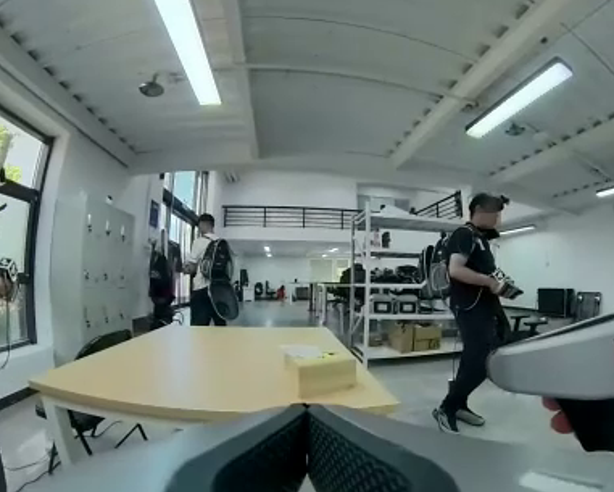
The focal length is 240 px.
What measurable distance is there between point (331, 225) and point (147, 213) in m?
3.368

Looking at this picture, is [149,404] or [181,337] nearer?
[149,404]

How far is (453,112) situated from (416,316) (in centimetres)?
220.5

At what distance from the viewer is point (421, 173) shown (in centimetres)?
341.4

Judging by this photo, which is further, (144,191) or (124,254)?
(144,191)

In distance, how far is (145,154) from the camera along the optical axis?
9.825 ft

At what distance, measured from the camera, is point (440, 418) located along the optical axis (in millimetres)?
1296

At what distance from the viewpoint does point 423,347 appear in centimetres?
252.2

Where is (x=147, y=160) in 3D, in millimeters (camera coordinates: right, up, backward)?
(-2167, 1245, -3008)

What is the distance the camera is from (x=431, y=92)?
6.737 feet

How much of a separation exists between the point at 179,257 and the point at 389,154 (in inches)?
133.14

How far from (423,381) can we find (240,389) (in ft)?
7.347

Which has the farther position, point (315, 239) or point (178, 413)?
point (315, 239)

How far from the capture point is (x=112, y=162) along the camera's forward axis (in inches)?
101.84

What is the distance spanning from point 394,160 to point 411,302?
194.1 centimetres

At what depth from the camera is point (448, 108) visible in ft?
6.725

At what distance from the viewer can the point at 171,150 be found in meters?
3.022

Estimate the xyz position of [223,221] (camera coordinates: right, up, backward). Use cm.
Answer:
(-168.7, 51.8, -483.5)

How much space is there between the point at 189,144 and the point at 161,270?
1.697 meters

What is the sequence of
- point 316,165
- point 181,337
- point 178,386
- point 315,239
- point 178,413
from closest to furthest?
point 178,413 < point 178,386 < point 181,337 < point 316,165 < point 315,239

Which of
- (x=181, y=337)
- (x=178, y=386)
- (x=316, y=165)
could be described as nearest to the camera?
(x=178, y=386)

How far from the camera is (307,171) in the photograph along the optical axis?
10.876 feet

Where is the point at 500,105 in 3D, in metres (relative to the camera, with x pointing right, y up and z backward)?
(1.530, 1.199, -1.585)
